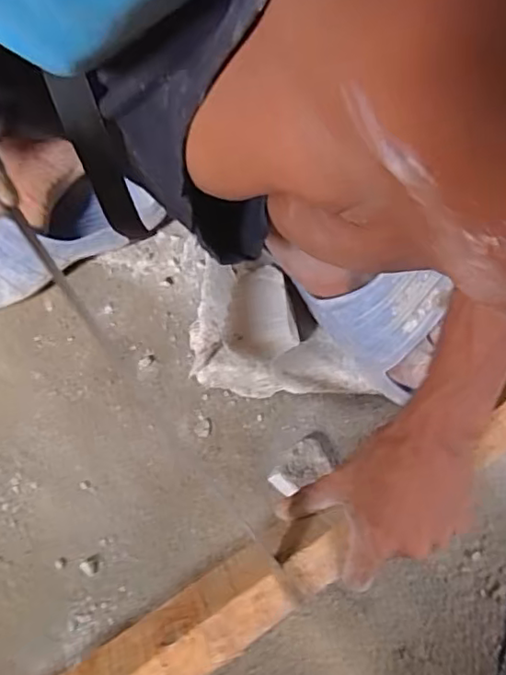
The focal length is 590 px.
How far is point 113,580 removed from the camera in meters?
0.508

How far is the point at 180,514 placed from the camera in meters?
0.536

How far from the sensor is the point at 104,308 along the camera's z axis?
2.063 ft

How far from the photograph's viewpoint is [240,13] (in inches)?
9.61

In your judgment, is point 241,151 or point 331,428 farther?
point 331,428

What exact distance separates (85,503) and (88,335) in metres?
0.172

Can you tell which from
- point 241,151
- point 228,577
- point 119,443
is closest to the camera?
point 241,151

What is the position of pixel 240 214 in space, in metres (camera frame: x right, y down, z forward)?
(-0.009, -0.086, 0.418)

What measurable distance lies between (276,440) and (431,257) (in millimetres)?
413

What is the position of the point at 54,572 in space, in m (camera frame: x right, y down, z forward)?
(-0.178, 0.211, 0.517)

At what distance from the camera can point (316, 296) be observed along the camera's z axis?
0.483m

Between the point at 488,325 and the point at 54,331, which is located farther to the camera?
the point at 54,331

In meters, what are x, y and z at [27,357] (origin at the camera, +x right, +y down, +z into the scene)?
(-0.231, 0.022, 0.604)

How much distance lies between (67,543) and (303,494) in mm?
232

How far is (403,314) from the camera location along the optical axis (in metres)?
0.471

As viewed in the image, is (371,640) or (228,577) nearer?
(228,577)

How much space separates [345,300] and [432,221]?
314mm

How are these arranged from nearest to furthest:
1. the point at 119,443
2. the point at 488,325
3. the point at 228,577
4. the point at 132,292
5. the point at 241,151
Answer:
1. the point at 241,151
2. the point at 488,325
3. the point at 228,577
4. the point at 119,443
5. the point at 132,292

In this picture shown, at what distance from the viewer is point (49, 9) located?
0.742ft

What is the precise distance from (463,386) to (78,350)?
398mm

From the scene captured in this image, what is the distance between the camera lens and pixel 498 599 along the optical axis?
1.632 ft

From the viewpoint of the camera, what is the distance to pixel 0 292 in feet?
1.960

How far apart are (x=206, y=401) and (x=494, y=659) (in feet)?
1.116
